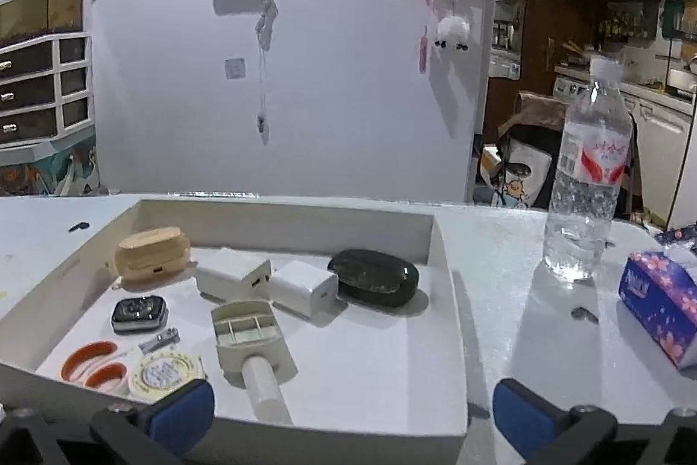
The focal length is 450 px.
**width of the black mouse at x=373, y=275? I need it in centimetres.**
4.8

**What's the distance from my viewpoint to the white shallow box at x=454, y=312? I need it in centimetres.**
27.8

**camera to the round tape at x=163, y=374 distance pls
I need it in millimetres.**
257

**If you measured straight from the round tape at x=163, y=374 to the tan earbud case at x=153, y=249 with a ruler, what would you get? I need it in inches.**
6.0

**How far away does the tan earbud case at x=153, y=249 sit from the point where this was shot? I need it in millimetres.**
370

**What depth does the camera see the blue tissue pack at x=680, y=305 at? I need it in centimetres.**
29.0

